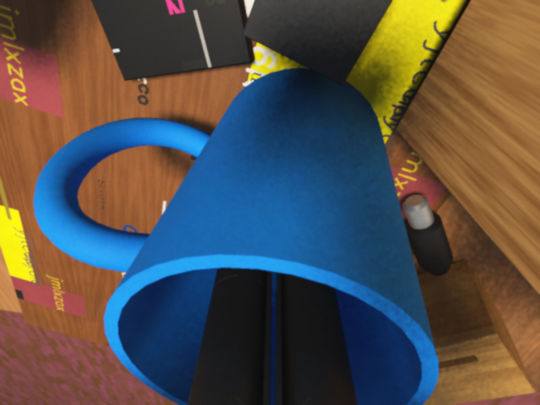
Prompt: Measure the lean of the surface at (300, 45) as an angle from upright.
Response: 90 deg.

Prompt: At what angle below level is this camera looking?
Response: 52 deg.

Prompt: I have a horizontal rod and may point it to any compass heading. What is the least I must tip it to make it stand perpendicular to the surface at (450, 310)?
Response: 0 deg.

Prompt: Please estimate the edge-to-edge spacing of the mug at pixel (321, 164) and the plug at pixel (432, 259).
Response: 16 millimetres.

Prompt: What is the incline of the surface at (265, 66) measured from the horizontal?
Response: 0 deg.

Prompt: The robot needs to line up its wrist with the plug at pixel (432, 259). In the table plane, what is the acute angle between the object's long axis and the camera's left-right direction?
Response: 62 deg.

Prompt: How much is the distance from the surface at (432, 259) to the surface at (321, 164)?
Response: 109 millimetres.

